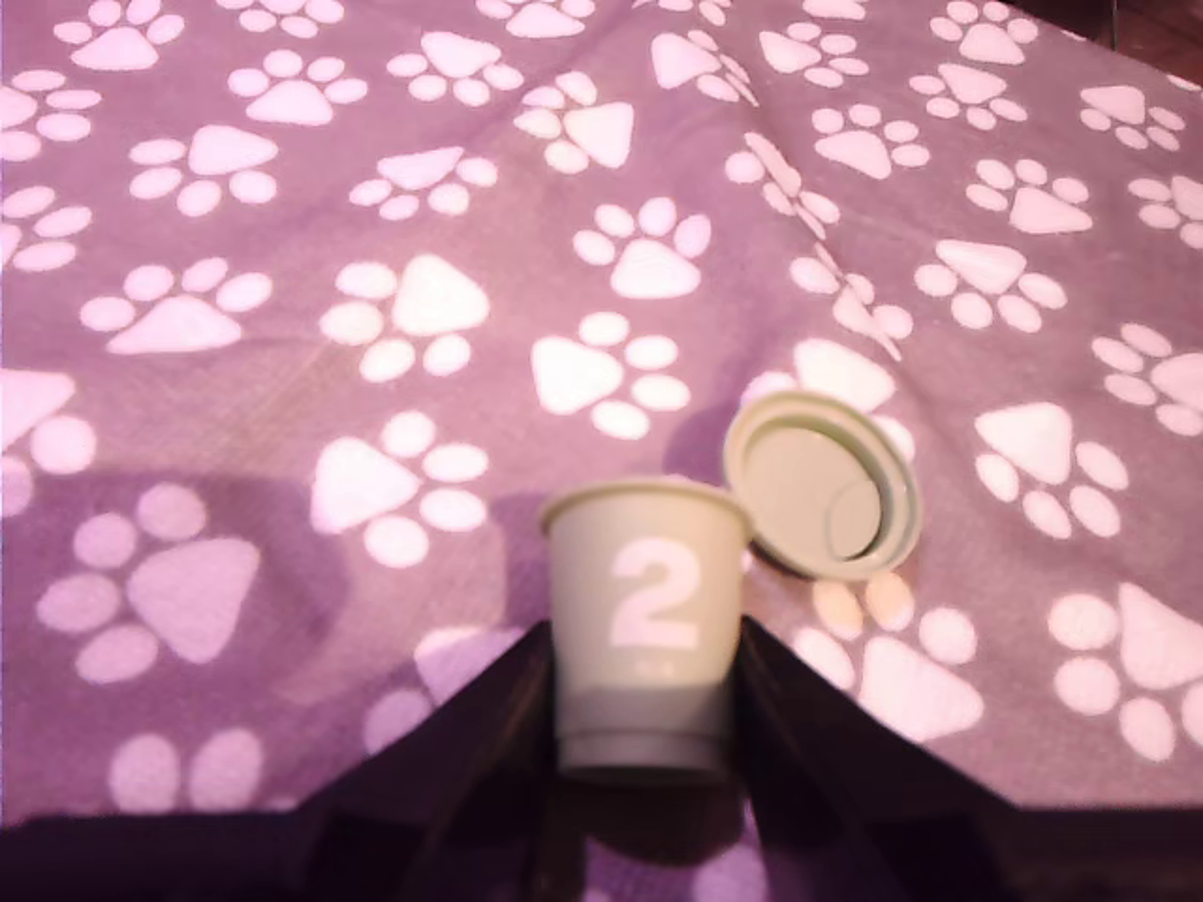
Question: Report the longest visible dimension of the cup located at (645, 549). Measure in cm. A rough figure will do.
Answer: Looks like 4 centimeters.

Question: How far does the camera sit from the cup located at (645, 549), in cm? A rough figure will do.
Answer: 11 centimeters.

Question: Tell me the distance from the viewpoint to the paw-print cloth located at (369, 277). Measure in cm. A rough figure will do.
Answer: Roughly 18 centimeters.

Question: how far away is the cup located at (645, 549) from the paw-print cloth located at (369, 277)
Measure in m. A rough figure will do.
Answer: About 0.10 meters, straight-line.

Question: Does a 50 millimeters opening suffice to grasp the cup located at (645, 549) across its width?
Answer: yep

